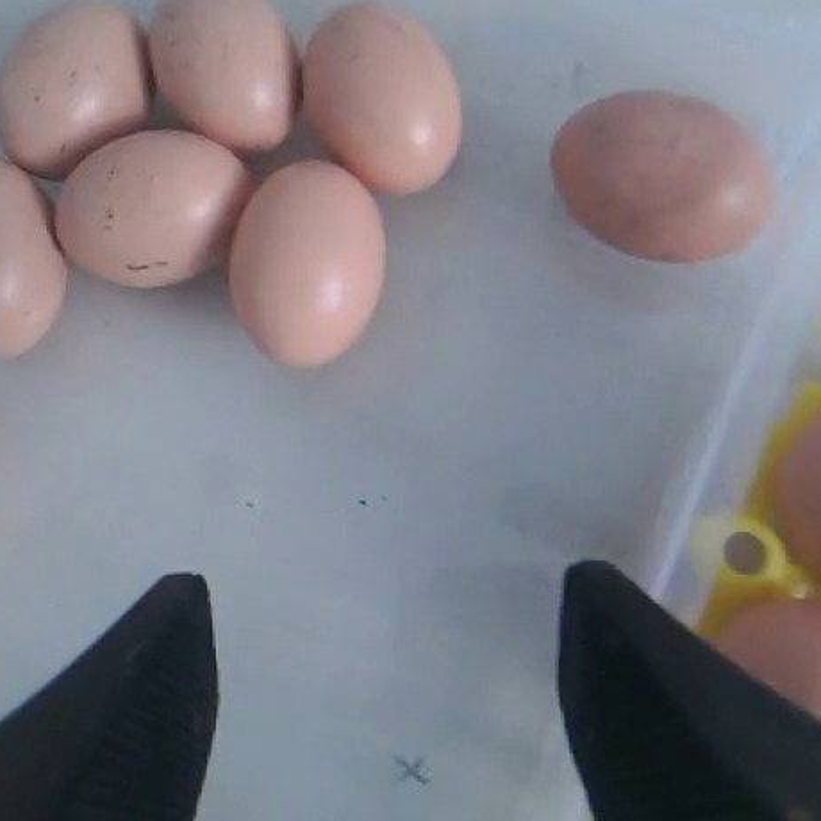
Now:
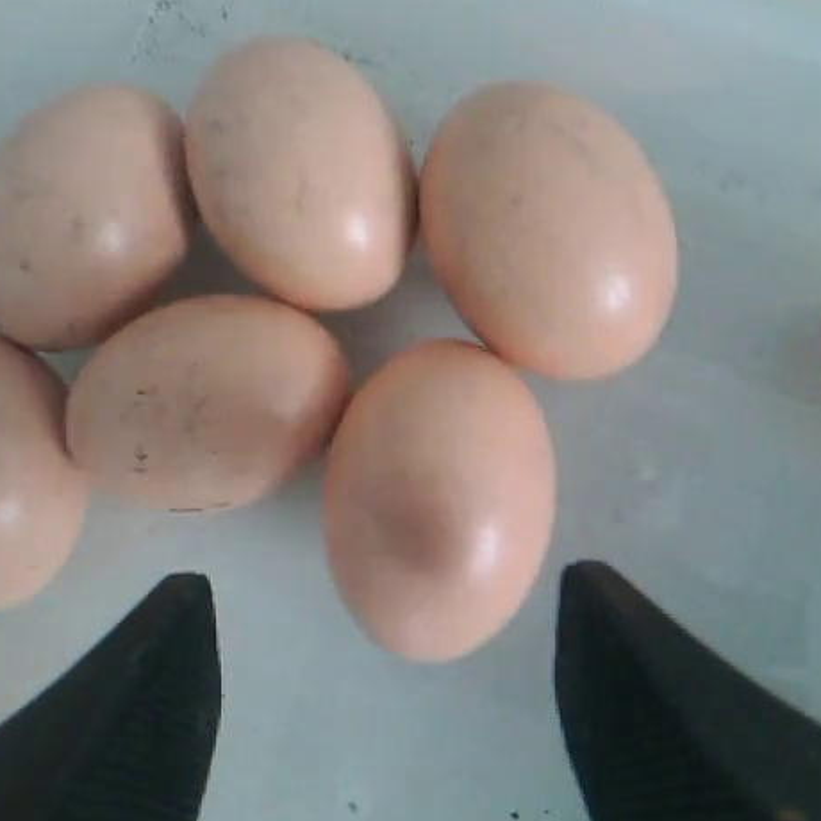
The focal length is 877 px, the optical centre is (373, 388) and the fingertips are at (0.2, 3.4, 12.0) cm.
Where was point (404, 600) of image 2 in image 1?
[281, 320]
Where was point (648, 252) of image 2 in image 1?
[441, 104]
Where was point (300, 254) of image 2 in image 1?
[223, 99]
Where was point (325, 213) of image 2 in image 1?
[240, 69]
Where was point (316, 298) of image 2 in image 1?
[233, 137]
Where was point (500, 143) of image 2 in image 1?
[348, 24]
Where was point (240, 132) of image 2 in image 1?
[185, 16]
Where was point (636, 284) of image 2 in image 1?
[434, 125]
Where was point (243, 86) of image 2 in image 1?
out of view
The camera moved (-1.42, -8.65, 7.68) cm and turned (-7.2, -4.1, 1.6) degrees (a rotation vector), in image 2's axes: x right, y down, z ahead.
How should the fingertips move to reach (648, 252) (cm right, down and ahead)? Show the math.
Match in image 1: (441, 104)
Lens distortion: small
Without the rotation = (441, 104) rotated by (7.2, 4.1, -1.6) degrees = (500, -29)
Shift in y = -29 − 252 = -281 px
Pixels from centre = -29 − 388 = -417 px
Depth = (focal length × move down − pixels from centre × move ahead) ÷ shift = (877 × (-8.65) − (-417) × 7.68) ÷ (-281) = (-7586.05 − (-3202.56)) ÷ (-281) = -4383.49 ÷ (-281) = 15.6 cm
Right of the camera = (x − centre x) × depth ÷ focal length = (648 − 373) × 15.6 ÷ 877 = 4.9 cm
Down from the camera = (y − centre y) × depth ÷ focal length = (252 − 388) × 15.6 ÷ 877 = -2.4 cm
From the fingertips = (right, down, depth) − fingertips = (4.9, -2.4, 15.6) − (0.2, 3.4, 12.0) = (4.7, -5.8, 3.6) cm
Would the fingertips close on that exact spot? no
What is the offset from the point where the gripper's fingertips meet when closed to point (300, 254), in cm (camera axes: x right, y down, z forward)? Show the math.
Match in image 1: (223, 99)
Lens distortion: small
Without the rotation = (223, 99) rotated by (7.2, 4.1, -1.6) degrees = (271, -22)
Shift in y = -22 − 254 = -276 px
Pixels from centre = -22 − 388 = -410 px
Depth = (focal length × move down − pixels from centre × move ahead) ÷ shift = (877 × (-8.65) − (-410) × 7.68) ÷ (-276) = (-7586.05 − (-3148.8)) ÷ (-276) = -4437.25 ÷ (-276) = 16.1 cm
Right of the camera = (x − centre x) × depth ÷ focal length = (300 − 373) × 16.1 ÷ 877 = -1.3 cm
Down from the camera = (y − centre y) × depth ÷ focal length = (254 − 388) × 16.1 ÷ 877 = -2.5 cm
From the fingertips = (right, down, depth) − fingertips = (-1.3, -2.5, 16.1) − (0.2, 3.4, 12.0) = (-1.5, -5.9, 4.1) cm
Would the fingertips close on that exact spot? no
